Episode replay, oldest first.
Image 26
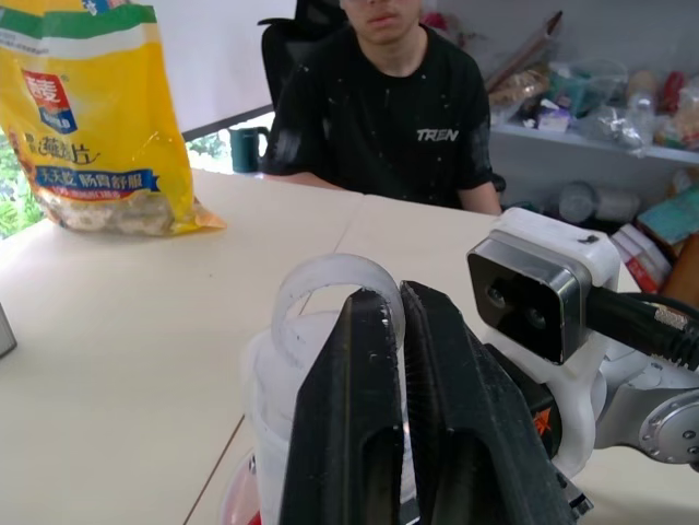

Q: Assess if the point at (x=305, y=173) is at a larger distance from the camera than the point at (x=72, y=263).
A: yes
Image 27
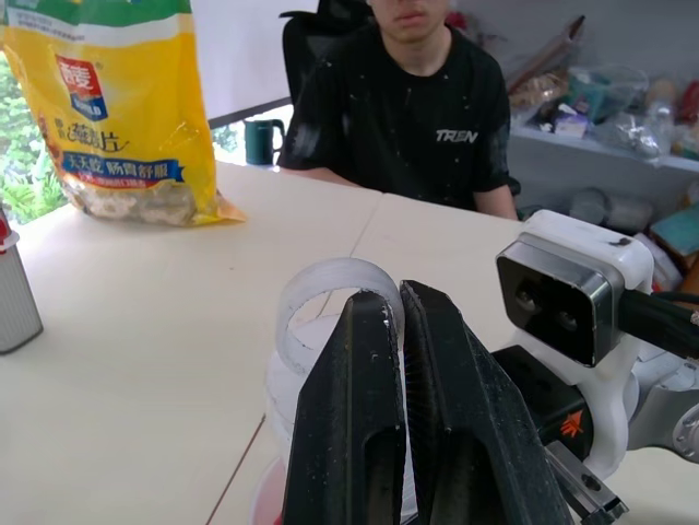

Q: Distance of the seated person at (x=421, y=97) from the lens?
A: About 86.7 cm from the camera.
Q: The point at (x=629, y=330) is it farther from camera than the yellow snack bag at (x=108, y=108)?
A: no
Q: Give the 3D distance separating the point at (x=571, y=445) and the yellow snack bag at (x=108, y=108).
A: Close to 45.3 cm.
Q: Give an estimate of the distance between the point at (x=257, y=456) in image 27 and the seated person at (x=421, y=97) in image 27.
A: Best guess: 77.5 cm.
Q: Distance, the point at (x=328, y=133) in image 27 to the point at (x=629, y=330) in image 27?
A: Somewhere around 80.7 cm.
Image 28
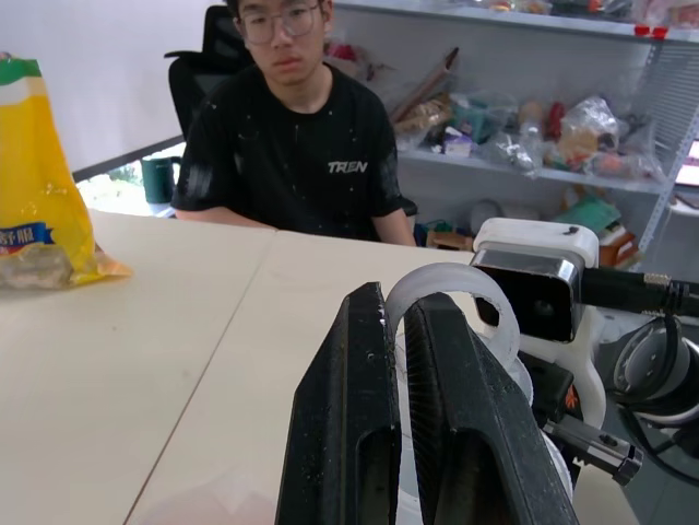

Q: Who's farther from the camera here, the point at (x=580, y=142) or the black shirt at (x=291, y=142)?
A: The more distant is the point at (x=580, y=142).
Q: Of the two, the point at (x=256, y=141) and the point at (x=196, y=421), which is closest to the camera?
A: the point at (x=196, y=421)
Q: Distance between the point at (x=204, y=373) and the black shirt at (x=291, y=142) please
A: ~61.4 cm
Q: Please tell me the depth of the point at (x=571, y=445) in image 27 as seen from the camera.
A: Its depth is about 15.5 cm.
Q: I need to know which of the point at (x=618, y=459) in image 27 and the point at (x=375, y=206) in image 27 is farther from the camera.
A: The point at (x=375, y=206) in image 27 sits farther back.
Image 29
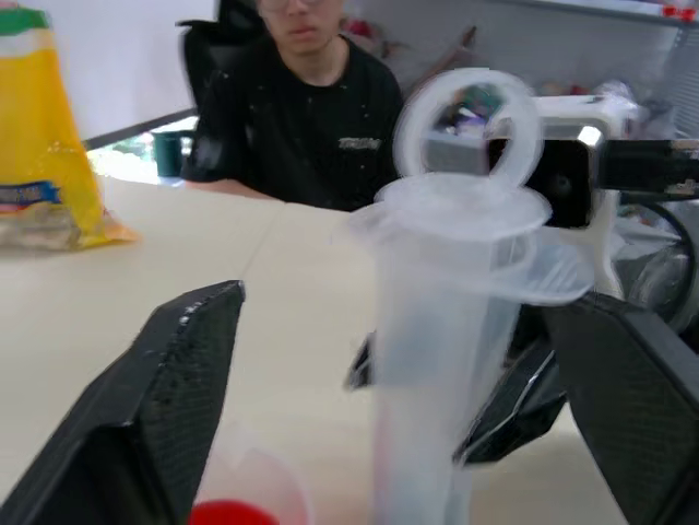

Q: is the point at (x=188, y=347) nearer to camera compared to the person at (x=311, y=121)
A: yes
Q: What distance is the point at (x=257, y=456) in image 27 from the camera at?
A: Maybe 28.2 cm.
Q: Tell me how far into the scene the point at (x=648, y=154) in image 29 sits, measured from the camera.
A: That's 13.6 cm.
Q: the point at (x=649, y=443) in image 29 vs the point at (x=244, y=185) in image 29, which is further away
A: I think the point at (x=244, y=185) in image 29.
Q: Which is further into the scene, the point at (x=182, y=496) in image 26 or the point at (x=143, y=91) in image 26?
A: the point at (x=143, y=91) in image 26
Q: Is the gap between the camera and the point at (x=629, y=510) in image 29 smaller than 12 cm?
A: yes
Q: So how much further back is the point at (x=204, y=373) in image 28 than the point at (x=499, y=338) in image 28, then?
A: Something like 28.0 cm.
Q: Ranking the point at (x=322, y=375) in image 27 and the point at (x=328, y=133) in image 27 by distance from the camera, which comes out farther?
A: The point at (x=328, y=133) in image 27 is farther.
